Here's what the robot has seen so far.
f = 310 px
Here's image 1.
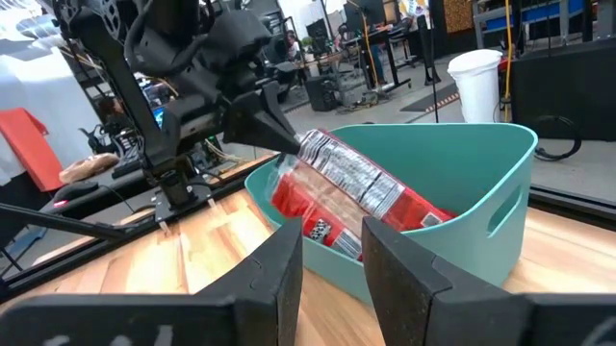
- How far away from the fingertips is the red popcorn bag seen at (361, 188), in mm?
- 166 mm
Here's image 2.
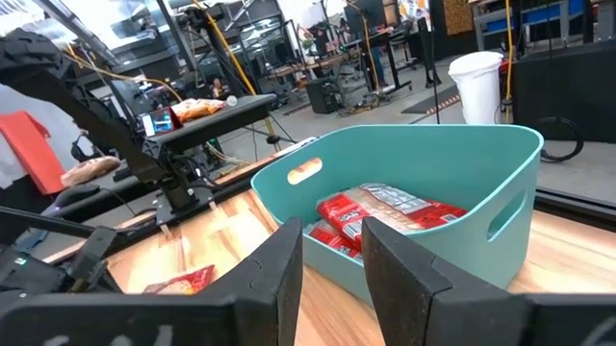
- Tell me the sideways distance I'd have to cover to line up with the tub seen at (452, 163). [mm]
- right 150 mm
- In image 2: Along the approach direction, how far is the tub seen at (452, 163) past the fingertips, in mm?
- 232 mm
